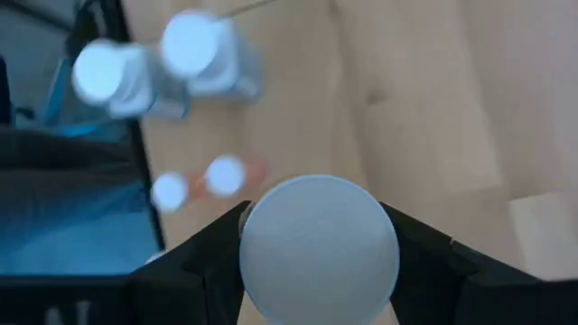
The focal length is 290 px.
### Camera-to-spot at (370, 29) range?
roughly 27.6 centimetres

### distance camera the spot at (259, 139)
roughly 26.0 centimetres

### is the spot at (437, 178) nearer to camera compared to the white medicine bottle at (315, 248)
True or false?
false

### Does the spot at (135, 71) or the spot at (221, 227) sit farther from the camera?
the spot at (135, 71)

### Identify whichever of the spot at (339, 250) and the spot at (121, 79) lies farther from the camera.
the spot at (121, 79)

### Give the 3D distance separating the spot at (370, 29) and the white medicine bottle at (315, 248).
roughly 25.6 centimetres

